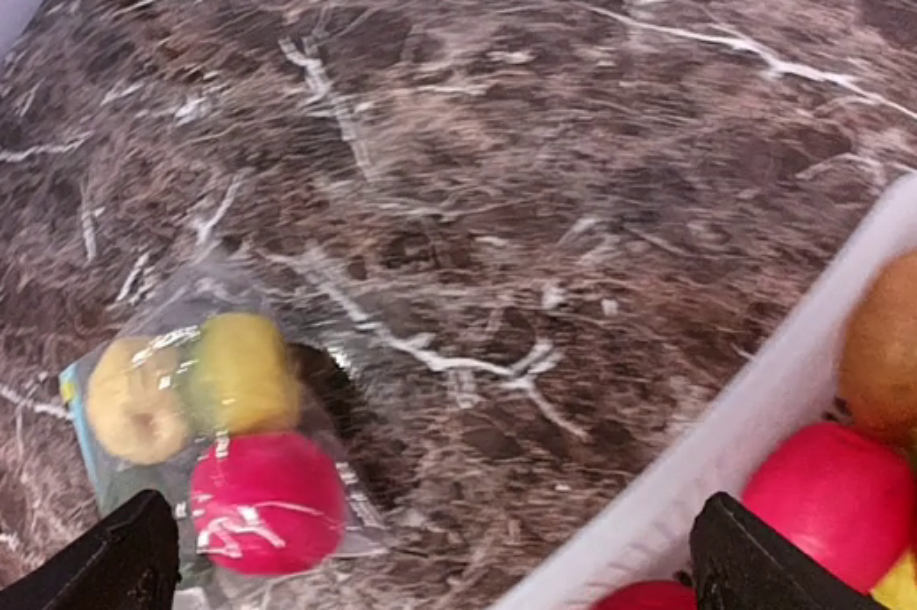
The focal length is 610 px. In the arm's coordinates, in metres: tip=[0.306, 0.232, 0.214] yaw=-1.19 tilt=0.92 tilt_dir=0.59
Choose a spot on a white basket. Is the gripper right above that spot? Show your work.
White basket: pixel (636, 541)
Going straight down, the gripper lands at: (548, 510)
Error right in the image: about 0.038 m
Error up in the image: about -0.012 m
Image right, in the arm's axes = (cos(yaw), sin(yaw)) = (cos(-1.19), sin(-1.19)) = (0.372, -0.928)
Image up, in the arm's axes = (-sin(yaw), cos(yaw)) = (0.928, 0.372)
Move = error right * image right + error up * image up = 0.038 * (0.372, -0.928) + (-0.012) * (0.928, 0.372) = (0.003, -0.040) m
Goal = tip + move = (0.306, 0.232) + (0.003, -0.040) = (0.309, 0.192) m
Distance to move = sqrt(0.003^2 + (-0.040)^2) = 0.040 m
Lined up (within 0.02 m)? 0.040 >= 0.02, so no
